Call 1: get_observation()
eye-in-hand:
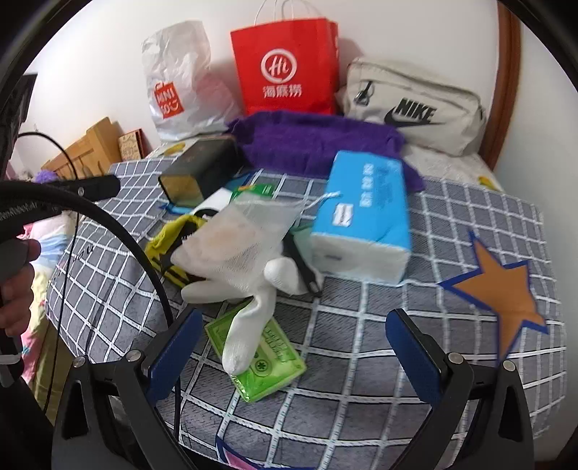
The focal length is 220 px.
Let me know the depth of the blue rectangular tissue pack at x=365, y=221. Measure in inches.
7.1 inches
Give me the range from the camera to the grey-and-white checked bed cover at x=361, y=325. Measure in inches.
7.1 inches
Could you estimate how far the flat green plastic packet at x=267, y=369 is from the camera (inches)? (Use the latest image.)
5.6 inches
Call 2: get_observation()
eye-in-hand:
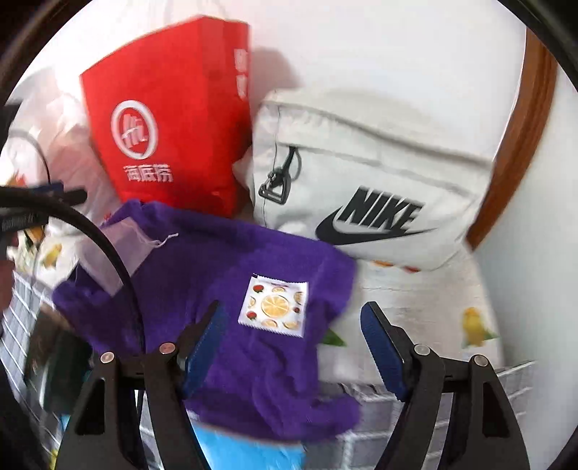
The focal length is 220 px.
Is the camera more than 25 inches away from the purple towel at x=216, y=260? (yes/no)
No
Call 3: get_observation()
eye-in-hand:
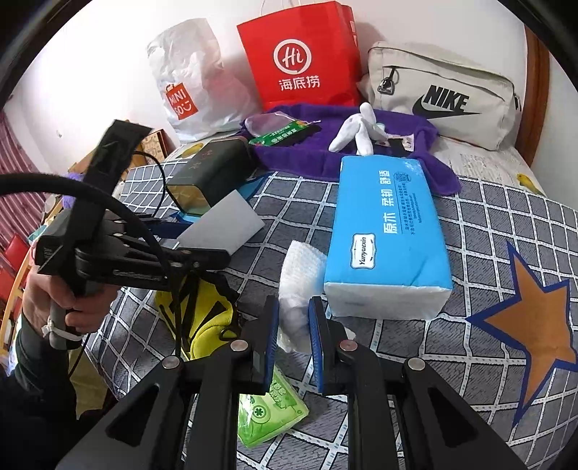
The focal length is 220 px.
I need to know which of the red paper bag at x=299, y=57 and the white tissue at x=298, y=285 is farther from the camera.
The red paper bag
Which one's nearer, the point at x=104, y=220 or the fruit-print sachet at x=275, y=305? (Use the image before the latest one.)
The fruit-print sachet at x=275, y=305
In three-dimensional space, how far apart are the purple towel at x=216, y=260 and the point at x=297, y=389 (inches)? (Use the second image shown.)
6.9 inches
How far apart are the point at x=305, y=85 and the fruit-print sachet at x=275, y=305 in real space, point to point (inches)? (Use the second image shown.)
11.8 inches
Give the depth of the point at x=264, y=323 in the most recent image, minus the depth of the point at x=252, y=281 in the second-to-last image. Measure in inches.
-5.8 inches
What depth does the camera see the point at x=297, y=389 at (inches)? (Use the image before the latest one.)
5.9 inches
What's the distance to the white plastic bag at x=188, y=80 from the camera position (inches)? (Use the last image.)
13.7 inches
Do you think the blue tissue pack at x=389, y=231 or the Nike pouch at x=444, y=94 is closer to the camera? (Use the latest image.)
The blue tissue pack
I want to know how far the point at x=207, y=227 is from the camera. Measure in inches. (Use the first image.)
7.9 inches
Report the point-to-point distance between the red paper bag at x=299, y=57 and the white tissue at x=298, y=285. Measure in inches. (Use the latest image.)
17.5 inches
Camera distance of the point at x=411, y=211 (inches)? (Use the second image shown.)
8.7 inches
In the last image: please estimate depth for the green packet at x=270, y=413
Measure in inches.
4.7 inches
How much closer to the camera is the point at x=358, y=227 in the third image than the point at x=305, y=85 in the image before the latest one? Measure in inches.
4.2 inches
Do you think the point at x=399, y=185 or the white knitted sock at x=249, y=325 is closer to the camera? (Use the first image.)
The white knitted sock at x=249, y=325
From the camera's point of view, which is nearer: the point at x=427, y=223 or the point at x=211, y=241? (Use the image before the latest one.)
The point at x=427, y=223
